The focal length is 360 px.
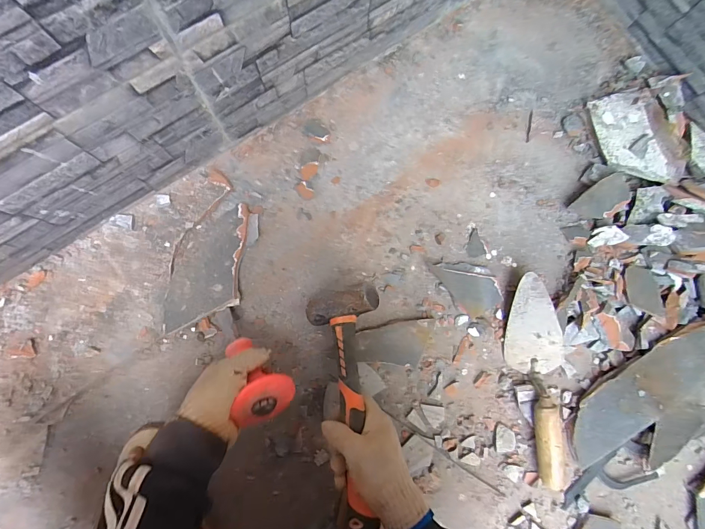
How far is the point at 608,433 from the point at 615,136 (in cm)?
43.9

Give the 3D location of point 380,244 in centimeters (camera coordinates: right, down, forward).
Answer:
(4.4, -3.0, 55.5)

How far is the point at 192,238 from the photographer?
0.531 m

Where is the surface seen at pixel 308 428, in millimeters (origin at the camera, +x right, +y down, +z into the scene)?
(-63, 236, 515)

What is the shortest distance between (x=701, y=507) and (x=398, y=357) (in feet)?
1.562

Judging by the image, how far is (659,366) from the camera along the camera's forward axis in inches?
20.47

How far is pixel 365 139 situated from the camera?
22.28 inches

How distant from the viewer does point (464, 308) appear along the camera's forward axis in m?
0.541

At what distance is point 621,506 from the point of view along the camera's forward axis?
514mm

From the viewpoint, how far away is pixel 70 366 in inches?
19.40

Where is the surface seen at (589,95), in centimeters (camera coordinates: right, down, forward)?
(38.3, -27.1, 57.6)

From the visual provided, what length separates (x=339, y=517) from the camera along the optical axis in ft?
1.588

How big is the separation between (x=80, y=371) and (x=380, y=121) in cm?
56.8

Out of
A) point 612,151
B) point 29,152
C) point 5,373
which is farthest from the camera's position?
point 612,151

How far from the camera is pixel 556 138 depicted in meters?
0.575

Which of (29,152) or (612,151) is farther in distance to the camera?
(612,151)

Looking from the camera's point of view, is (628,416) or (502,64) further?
(502,64)

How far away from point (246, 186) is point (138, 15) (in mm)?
265

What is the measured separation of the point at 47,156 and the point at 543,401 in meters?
0.662

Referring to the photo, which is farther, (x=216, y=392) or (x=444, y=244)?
(x=444, y=244)

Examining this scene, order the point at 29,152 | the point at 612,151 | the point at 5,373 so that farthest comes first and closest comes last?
the point at 612,151 > the point at 5,373 > the point at 29,152

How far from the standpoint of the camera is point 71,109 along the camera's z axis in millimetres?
335

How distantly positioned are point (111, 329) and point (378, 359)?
1.248 feet
